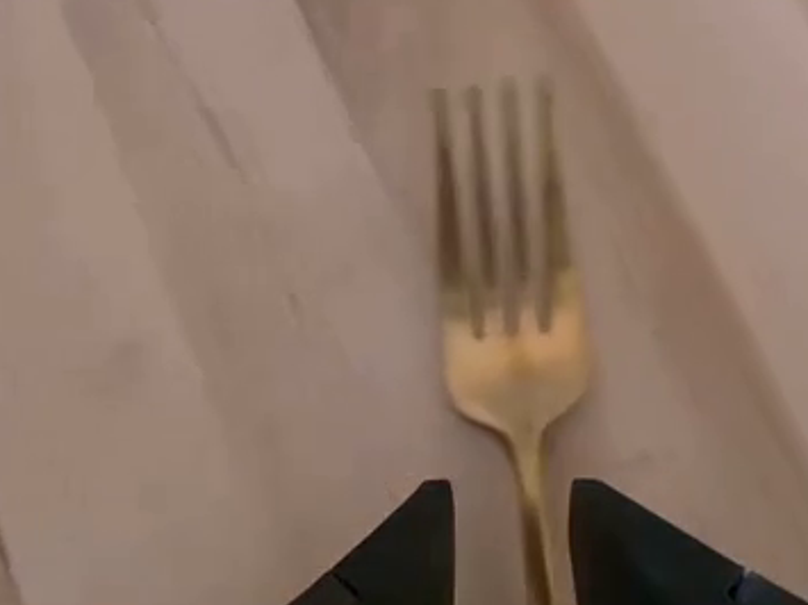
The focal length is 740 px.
(1) Would moving the gripper 1 cm in its pointing direction leave it still before the slim golden fork at pixel [510, 328]? Return a boolean.
Solution: True
(2) You're looking through the wrist camera. How would you move to aim straight at the slim golden fork at pixel [510, 328] in cm? Reply in plain English.
Solution: The offset is 0.0 cm left and 1.8 cm up.
